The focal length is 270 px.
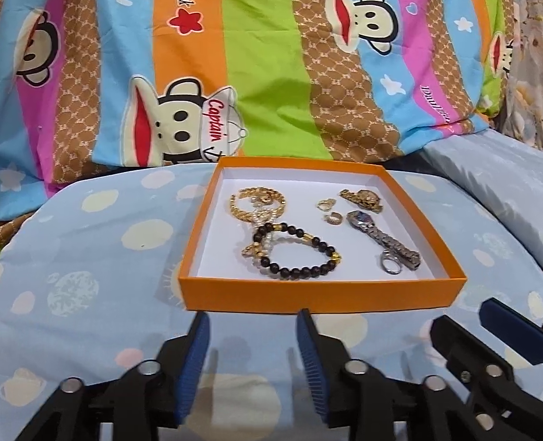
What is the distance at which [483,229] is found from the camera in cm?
27.7

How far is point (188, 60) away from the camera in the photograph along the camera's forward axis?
1.331ft

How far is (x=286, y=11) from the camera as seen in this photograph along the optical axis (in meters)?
0.45

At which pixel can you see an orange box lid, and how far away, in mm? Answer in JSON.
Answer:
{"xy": [322, 289], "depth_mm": 161}

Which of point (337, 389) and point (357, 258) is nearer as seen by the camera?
point (337, 389)

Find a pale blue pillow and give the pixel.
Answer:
(517, 205)

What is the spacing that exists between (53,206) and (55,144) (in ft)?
0.67

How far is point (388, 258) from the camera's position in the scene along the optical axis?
0.740 ft

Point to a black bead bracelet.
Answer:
[298,247]

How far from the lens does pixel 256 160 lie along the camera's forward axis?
330 millimetres

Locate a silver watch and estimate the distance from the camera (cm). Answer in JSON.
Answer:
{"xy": [380, 236], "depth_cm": 24.4}

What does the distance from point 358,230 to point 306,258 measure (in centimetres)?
7.5

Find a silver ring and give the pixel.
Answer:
[389, 262]

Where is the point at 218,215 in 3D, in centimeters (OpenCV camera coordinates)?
(-5.2, -0.6, 26.7)

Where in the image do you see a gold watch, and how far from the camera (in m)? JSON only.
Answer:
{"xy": [363, 198], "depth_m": 0.290}

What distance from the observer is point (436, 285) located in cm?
16.4

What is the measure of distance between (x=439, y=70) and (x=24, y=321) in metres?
0.93

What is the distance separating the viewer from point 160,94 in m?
0.39

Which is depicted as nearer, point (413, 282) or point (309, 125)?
point (413, 282)

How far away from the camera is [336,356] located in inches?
3.29

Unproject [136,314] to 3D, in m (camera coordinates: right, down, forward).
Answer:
(-0.093, 0.064, 0.164)

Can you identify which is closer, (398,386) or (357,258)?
(398,386)
